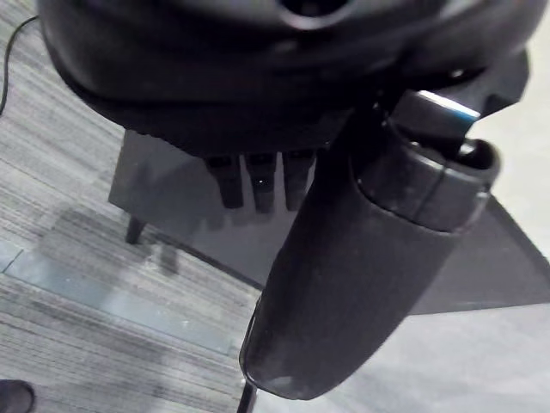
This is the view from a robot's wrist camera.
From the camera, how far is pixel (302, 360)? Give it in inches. 3.4in
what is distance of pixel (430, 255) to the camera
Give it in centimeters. 6.3cm
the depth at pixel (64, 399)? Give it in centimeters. 48.6cm
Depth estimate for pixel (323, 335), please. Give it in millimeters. 80mm
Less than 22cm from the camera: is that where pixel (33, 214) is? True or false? false
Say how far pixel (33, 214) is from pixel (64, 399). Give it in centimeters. 36.8cm
